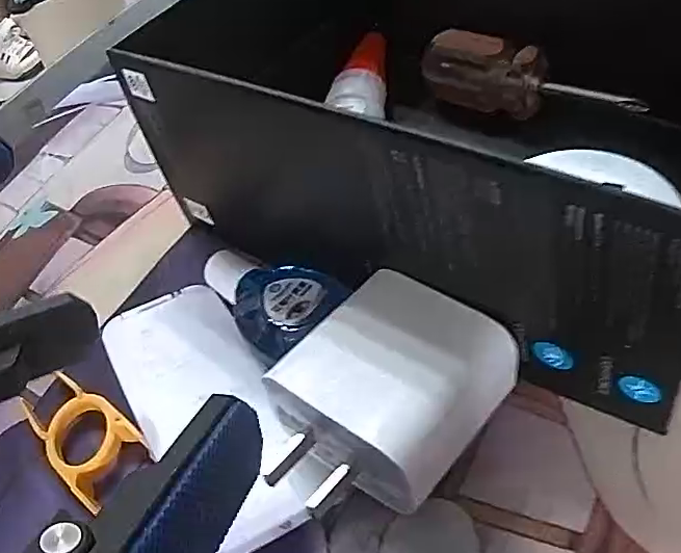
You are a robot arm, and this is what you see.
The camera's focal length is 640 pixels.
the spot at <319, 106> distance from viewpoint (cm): 12.7
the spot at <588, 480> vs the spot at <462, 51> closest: spot at <588, 480>
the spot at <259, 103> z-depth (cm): 14.1
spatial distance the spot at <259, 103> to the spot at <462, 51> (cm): 10.5
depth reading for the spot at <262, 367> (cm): 17.3
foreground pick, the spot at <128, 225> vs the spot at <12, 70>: spot at <128, 225>
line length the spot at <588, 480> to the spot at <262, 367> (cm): 8.9
